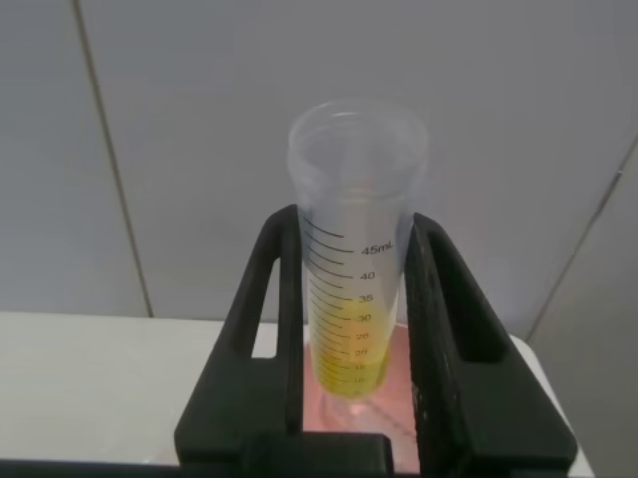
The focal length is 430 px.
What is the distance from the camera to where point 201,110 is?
0.308 meters

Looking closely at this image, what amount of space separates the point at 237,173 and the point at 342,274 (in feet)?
0.794

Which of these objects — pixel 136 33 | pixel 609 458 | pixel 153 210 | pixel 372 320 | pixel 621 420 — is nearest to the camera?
pixel 372 320

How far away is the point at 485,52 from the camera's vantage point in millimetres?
289

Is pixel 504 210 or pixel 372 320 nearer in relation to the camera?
pixel 372 320

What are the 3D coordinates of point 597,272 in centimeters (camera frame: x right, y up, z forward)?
(26.6, -3.2, 41.0)

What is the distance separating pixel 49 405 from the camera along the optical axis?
13.87 inches

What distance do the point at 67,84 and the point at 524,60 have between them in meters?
0.312

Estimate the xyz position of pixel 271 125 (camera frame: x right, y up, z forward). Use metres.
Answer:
(-0.034, 0.083, 0.315)

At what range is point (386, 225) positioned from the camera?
10.7cm

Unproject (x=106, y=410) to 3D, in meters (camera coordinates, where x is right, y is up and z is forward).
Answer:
(-0.176, -0.143, 0.353)

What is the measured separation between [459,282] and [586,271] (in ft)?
1.266

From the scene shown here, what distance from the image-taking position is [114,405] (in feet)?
1.172

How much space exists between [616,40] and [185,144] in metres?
0.305

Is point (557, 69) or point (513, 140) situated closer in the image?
point (557, 69)

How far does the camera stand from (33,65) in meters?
0.286

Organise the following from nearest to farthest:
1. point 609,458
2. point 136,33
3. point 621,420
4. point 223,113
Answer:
point 136,33 < point 223,113 < point 621,420 < point 609,458

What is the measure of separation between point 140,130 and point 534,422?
12.48 inches

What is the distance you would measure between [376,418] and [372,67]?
263 millimetres

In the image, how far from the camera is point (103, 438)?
0.334 metres

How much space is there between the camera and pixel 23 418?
341 millimetres

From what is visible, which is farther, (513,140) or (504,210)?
(504,210)

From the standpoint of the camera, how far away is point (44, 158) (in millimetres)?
327
